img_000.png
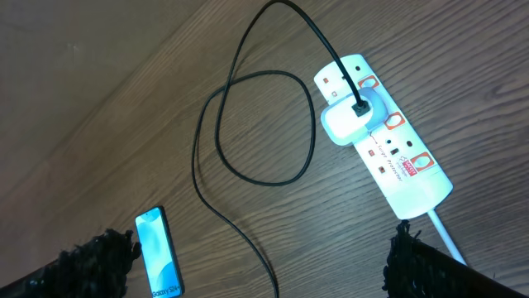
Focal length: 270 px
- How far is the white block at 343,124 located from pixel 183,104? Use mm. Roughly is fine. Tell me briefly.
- About 309mm.
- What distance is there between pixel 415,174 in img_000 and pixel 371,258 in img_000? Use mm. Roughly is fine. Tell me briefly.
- I get 118mm.
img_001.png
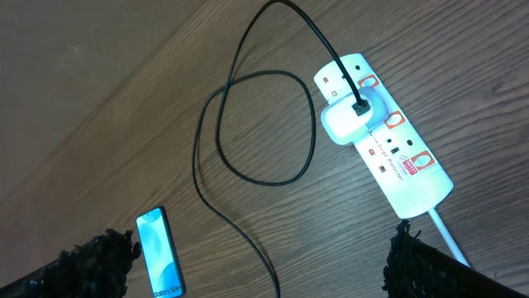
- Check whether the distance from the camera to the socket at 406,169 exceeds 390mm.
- no
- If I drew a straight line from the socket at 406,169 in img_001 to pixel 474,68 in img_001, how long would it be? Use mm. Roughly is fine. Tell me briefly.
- Approximately 135mm.
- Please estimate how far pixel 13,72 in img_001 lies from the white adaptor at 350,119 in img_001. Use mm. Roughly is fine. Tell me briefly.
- Around 566mm, point to point.
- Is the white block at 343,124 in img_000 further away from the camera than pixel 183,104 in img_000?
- no
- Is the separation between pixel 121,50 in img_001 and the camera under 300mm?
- no
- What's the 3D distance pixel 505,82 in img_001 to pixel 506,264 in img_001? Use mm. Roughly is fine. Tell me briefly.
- ~186mm
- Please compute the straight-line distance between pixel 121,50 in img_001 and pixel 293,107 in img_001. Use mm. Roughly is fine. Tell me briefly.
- It's about 360mm.
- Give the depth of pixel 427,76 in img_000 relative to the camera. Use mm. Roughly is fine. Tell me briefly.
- Approximately 314mm.
